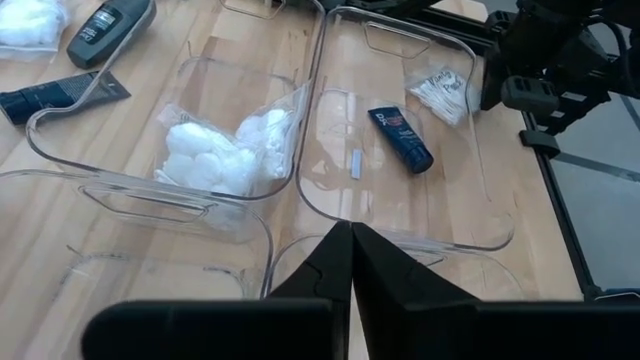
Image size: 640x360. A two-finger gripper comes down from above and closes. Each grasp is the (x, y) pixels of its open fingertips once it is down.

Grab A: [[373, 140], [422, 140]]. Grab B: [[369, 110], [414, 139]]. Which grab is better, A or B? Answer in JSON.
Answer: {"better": "A", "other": "slips"}

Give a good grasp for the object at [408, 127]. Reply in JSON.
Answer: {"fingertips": [[376, 152], [430, 149]]}

